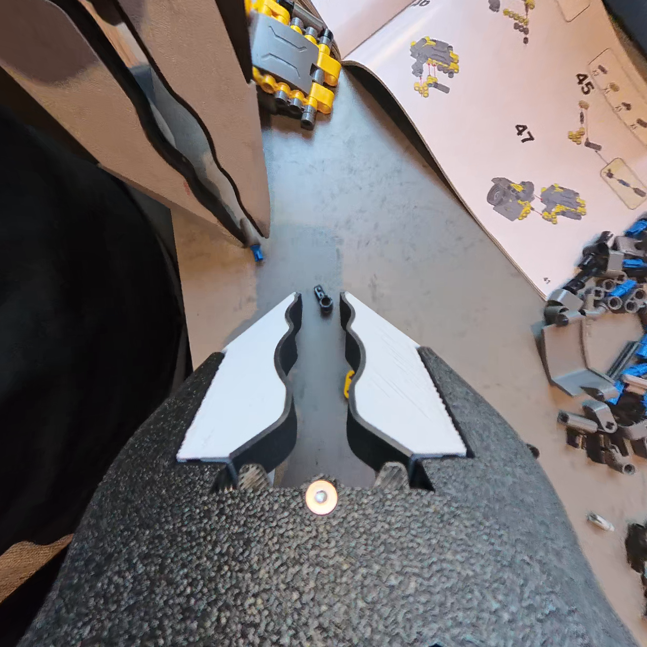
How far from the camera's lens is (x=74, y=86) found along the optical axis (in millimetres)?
82

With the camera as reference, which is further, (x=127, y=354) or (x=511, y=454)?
(x=127, y=354)

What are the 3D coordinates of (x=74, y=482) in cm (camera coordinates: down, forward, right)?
(10.9, 18.5, -17.0)

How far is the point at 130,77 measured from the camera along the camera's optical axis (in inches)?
3.57

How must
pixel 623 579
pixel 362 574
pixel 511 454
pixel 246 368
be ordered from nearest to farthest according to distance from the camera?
pixel 362 574 < pixel 511 454 < pixel 246 368 < pixel 623 579

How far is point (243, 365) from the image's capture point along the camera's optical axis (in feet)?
0.289

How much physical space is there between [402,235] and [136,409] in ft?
0.749

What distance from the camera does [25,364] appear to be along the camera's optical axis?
140mm

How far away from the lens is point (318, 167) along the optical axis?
157 millimetres

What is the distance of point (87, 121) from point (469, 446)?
0.149 m

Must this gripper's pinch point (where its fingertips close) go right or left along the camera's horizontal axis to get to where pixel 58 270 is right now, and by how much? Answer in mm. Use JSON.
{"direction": "left", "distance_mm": 153}

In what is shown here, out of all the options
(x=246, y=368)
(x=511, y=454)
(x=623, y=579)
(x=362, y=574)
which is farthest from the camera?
(x=623, y=579)

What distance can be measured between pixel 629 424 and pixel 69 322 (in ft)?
1.064

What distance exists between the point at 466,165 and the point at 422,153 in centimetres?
2.5

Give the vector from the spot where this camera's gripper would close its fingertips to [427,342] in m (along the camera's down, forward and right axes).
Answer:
(0.025, 0.003, 0.060)

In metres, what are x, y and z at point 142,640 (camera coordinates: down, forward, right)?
(0.043, 0.036, -0.024)

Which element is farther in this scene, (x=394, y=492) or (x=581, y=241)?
(x=581, y=241)

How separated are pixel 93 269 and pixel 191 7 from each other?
0.157m

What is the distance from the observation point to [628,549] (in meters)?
0.151

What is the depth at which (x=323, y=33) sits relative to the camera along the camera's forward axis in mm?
147

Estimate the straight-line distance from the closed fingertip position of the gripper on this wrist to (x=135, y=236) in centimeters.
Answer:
16.7

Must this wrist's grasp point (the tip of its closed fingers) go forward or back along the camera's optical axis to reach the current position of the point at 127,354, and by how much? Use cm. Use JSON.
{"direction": "forward", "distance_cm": 3.9}

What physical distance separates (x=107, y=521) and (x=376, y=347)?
0.264 feet

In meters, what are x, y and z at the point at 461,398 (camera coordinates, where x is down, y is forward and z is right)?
(0.021, 0.077, 0.039)

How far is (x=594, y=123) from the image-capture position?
15.7 centimetres

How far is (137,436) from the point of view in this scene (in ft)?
0.217

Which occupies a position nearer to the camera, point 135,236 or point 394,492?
point 394,492
